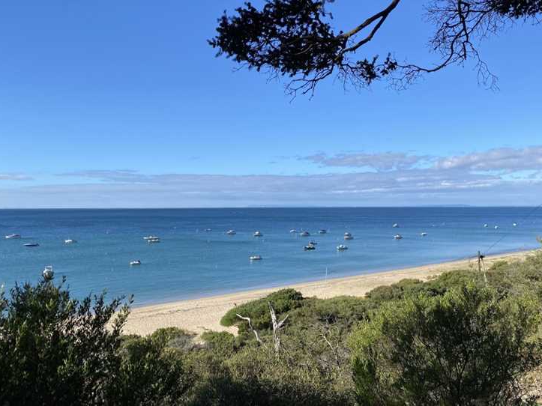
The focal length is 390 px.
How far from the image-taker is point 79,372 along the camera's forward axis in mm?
3503

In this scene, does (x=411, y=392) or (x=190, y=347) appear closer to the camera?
(x=411, y=392)

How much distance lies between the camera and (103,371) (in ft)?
12.6

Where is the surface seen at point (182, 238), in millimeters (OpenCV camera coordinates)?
(-17511, 7049, 77117)

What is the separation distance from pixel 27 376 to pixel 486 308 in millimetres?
5417

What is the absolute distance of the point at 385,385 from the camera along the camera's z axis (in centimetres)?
516

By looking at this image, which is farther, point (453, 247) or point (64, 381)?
point (453, 247)

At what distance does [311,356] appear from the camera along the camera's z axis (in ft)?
29.2

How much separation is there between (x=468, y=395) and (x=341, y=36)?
454 centimetres

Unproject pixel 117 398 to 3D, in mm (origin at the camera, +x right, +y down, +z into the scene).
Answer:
(-1462, 1859, 3708)

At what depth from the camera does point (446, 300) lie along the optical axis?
18.4ft

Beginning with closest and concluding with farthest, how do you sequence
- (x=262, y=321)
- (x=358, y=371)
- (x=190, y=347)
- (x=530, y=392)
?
(x=358, y=371), (x=530, y=392), (x=190, y=347), (x=262, y=321)

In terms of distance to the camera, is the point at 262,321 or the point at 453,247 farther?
the point at 453,247

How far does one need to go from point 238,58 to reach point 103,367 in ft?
11.9

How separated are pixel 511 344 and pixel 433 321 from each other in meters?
0.95

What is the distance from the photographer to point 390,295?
67.2ft

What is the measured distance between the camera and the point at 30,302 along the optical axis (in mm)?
3792

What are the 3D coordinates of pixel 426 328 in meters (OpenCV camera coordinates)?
(2.12, 1.71, 5.31)

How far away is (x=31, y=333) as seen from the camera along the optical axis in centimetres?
346

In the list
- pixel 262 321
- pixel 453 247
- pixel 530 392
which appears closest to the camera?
pixel 530 392

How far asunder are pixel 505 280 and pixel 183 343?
1238cm

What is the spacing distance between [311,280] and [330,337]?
2614cm

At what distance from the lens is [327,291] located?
2946 cm
